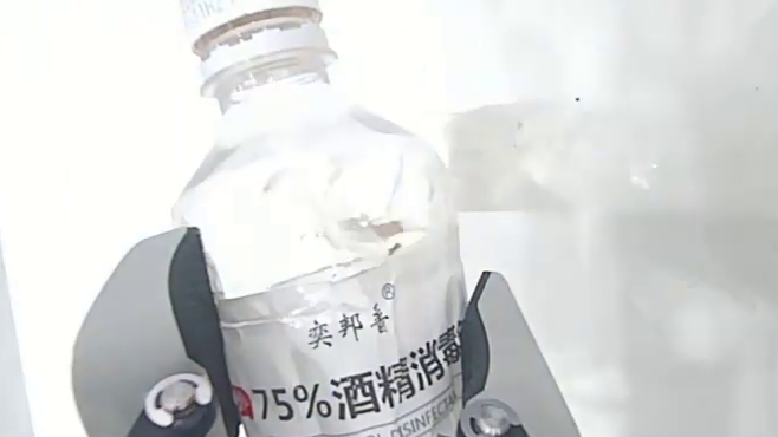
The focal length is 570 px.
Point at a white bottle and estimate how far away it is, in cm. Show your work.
Pixel: (321, 209)
Endpoints: (224, 330), (457, 256)
Span in the image = √((457 − 224)² + (330 − 256)²) = 244 px
Actual span ≈ 5.1 cm
Distance from the camera = focal length × actual span / span in the image = 570 × 5.1 / 244 = 11.9 cm
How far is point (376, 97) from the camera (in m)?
0.264
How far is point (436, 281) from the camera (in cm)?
11.8
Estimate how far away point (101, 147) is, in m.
0.321
